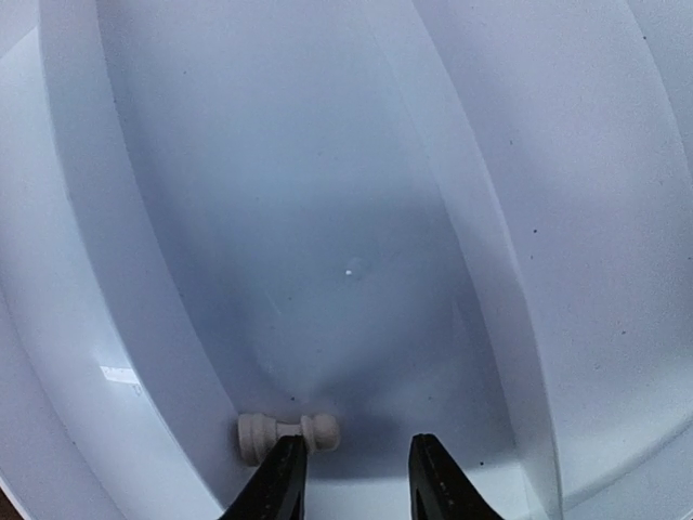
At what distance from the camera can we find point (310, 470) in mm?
103

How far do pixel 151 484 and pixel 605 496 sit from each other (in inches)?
7.31

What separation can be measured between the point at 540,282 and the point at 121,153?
127 mm

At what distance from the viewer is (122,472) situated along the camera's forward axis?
10.2cm

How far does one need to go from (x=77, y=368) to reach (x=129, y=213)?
0.059m

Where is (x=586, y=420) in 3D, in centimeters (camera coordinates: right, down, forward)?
(8.2, 5.7, 10.2)

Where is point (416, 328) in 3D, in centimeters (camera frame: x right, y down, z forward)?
(1.7, 1.9, 9.8)

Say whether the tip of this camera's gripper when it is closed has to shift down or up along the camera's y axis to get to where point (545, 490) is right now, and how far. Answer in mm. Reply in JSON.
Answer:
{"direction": "down", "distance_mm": 31}

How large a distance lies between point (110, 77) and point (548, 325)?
0.504ft

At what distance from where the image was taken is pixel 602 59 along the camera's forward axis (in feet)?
0.292

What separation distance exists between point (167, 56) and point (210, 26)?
0.015 m

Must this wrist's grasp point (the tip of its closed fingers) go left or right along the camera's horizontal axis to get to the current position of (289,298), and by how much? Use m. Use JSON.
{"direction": "left", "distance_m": 0.018}

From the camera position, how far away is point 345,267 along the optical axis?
9.5 centimetres

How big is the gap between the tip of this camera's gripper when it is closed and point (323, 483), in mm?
24

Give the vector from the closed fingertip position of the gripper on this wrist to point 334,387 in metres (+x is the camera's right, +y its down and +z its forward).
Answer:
(-0.007, -0.018, 0.007)

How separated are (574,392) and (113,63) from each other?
0.596 feet

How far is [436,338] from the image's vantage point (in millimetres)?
98

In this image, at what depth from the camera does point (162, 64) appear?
0.287 feet

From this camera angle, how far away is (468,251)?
0.096 meters

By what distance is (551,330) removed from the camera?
0.098 m

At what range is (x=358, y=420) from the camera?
101 millimetres

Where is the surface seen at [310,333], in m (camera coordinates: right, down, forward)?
(-0.011, 0.020, 0.097)
